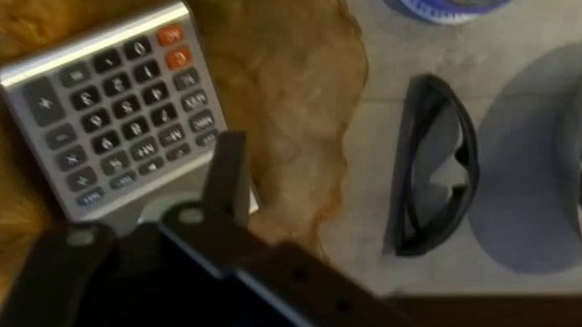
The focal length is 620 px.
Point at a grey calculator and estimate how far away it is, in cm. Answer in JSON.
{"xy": [110, 97], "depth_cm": 34.2}
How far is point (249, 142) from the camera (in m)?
0.39
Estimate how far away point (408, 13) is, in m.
0.42
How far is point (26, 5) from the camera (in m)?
0.30
